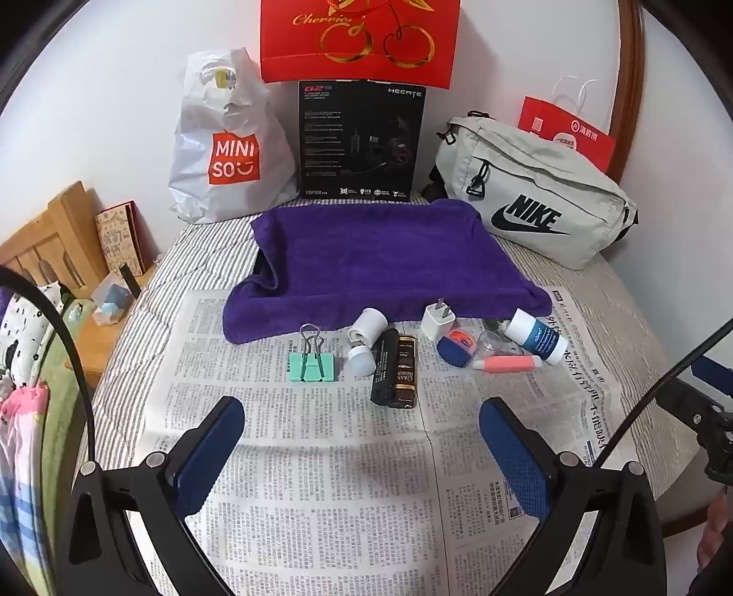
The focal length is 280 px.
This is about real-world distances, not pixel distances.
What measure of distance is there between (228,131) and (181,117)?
0.349 ft

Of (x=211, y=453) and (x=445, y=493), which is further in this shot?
(x=445, y=493)

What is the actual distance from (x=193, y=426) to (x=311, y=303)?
167 mm

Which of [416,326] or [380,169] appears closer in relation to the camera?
[416,326]

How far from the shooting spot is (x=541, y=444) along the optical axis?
0.068 meters

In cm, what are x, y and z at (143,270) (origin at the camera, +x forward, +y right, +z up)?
(61.3, -62.2, 13.6)

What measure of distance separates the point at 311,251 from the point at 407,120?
0.283 meters

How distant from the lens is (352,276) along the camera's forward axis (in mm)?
349

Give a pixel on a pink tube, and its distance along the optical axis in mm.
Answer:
[506,364], 264 mm

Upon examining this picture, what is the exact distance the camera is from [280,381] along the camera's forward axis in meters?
0.253

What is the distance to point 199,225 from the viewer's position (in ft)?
1.452

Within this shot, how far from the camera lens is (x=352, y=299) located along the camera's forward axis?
0.916 feet

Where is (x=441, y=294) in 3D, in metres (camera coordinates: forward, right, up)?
(0.289, 0.084, 0.025)

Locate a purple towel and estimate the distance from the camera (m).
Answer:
(380, 256), 0.379 m

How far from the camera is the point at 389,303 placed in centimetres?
28.7

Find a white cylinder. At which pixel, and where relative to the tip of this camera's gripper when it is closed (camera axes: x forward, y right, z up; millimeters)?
(366, 322), offset (143, 5, 31)

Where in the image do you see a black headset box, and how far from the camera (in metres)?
(361, 137), 0.411 metres

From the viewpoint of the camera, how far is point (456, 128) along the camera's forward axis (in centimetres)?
40.6

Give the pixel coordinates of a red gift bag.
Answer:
(361, 41)

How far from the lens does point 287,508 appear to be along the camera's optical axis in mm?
173

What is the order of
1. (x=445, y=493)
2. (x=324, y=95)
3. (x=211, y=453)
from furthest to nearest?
(x=324, y=95) > (x=445, y=493) > (x=211, y=453)

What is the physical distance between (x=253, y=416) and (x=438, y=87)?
0.532 m

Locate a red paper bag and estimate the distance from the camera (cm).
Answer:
(567, 132), 36.0 cm
